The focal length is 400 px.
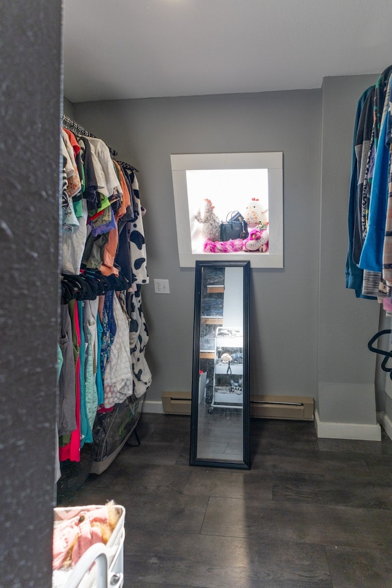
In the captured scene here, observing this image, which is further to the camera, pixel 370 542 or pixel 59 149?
pixel 370 542

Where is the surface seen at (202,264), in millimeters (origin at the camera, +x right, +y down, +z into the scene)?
(47, -216, 2916)

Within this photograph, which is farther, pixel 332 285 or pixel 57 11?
pixel 332 285

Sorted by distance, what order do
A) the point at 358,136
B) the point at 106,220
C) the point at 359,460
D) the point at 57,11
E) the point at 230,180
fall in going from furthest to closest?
the point at 230,180, the point at 359,460, the point at 106,220, the point at 358,136, the point at 57,11

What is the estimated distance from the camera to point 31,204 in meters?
0.22

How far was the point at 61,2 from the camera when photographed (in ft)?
0.82

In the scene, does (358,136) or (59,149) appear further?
(358,136)

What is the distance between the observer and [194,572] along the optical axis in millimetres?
1646

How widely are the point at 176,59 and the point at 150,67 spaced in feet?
0.59

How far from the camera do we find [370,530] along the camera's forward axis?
185 centimetres

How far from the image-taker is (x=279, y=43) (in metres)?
2.04

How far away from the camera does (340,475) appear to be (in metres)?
2.29

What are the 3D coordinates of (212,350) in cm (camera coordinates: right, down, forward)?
(11, 40, 281)

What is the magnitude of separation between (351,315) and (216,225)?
1.14 m

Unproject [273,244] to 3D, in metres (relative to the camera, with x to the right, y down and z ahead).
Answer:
(0.55, -0.35, 2.84)

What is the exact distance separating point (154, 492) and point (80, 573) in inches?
62.6

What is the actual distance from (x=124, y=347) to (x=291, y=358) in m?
1.34

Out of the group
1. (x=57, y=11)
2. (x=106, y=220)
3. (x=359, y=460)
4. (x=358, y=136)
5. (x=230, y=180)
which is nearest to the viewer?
(x=57, y=11)

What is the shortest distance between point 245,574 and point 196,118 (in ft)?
8.59

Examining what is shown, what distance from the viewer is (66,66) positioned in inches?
88.5

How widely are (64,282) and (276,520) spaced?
4.93 feet

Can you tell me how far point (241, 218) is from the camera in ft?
9.76

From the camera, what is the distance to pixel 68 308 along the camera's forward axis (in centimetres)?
181
